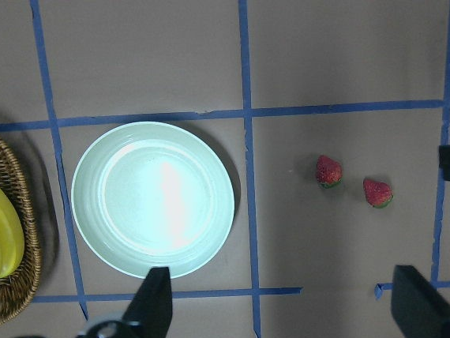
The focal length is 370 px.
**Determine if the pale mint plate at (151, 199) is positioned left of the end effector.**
yep

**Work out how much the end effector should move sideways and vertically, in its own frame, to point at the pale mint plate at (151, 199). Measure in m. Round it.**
0.15 metres left / 0.04 metres down

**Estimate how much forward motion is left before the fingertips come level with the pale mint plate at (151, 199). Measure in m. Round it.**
around 0.30 metres

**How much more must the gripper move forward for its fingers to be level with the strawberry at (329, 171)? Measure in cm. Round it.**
around 28 centimetres

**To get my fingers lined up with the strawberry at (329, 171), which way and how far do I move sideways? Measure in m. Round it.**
0.07 metres right

